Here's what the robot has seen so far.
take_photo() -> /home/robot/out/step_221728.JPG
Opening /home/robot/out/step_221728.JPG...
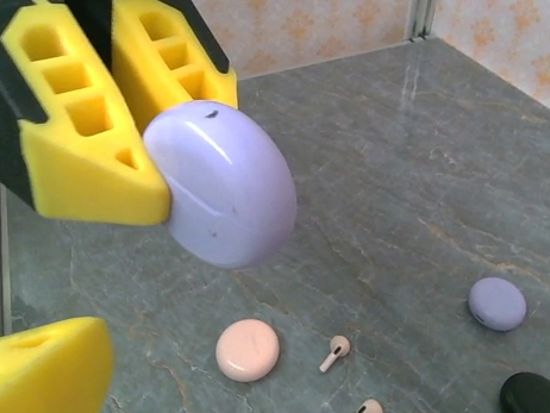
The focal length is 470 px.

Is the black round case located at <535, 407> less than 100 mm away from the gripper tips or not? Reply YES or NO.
NO
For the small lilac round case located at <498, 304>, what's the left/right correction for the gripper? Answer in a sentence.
Measured left/right from the fingertips, the small lilac round case located at <498, 304> sits 142 mm to the right.
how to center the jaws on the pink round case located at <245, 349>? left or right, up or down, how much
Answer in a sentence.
The alignment correction needed for the pink round case located at <245, 349> in the gripper frame is 70 mm to the left and 216 mm down.
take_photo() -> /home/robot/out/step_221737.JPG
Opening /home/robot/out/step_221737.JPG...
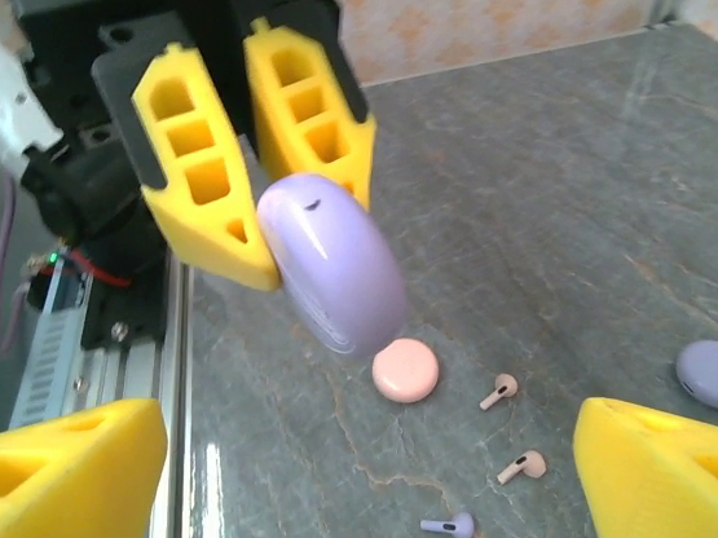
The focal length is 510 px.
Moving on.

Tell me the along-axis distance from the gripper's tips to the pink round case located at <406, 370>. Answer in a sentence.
The approach depth from the fingertips to the pink round case located at <406, 370> is about 222 mm.
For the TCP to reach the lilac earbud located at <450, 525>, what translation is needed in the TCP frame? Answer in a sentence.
From the current fingertip position, the lilac earbud located at <450, 525> is reached by moving 50 mm to the right, 227 mm down and 131 mm forward.
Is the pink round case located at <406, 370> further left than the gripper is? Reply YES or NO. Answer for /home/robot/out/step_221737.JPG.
NO
